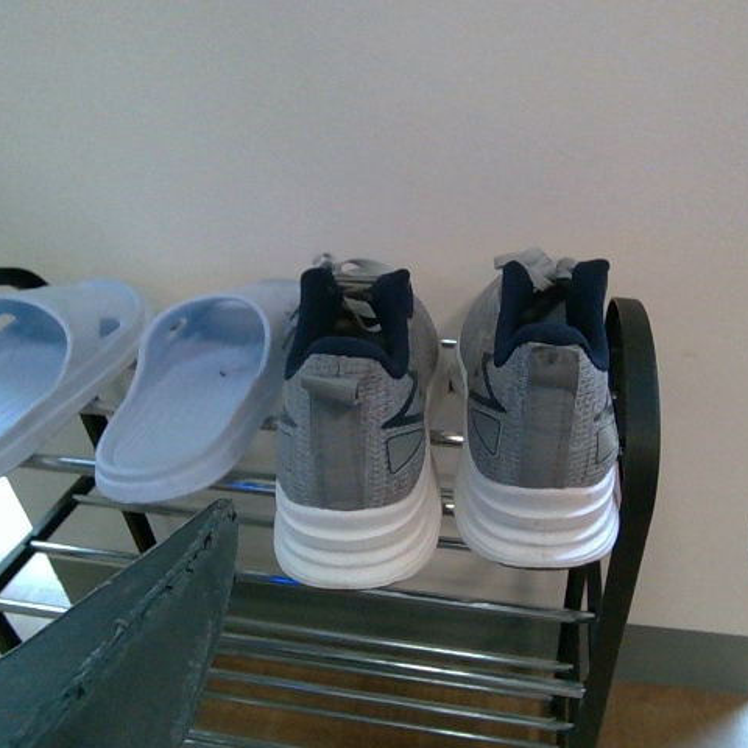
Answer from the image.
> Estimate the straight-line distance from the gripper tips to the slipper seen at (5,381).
Around 43.3 cm.
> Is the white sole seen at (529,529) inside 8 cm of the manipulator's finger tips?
No.
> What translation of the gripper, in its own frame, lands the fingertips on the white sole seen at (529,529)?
3.0 cm right / 12.8 cm down / 13.3 cm forward.
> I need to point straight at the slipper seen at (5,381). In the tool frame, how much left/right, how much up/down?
30.3 cm left / 13.6 cm down.
